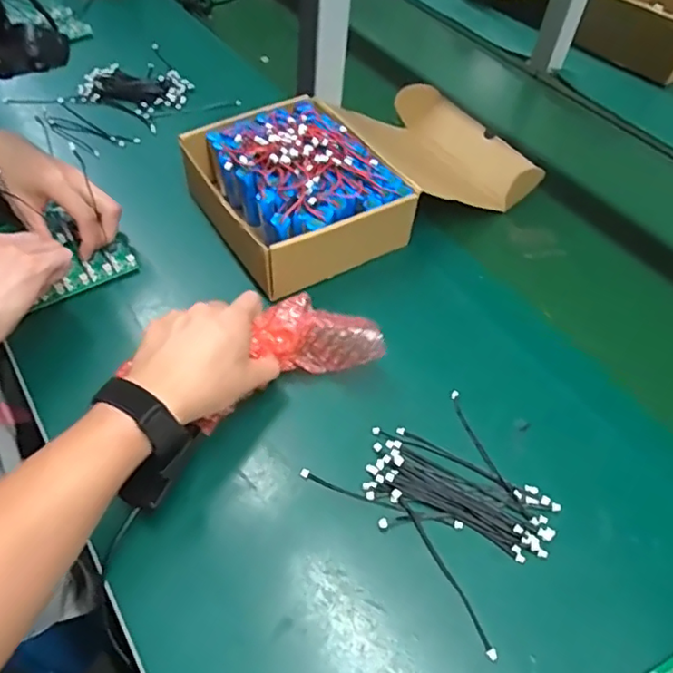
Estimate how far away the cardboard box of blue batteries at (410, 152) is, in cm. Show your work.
Edge pixels: (215, 231), (485, 127)
Actual span ≈ 32.8 cm
Span in the image = sqrt((485 - 215)^2 + (231 - 127)^2) = 289 px
Focal length ≈ 570 px
Distance = focal length * actual span / span in the image = 570 * 32.8 / 289 = 64.7 cm
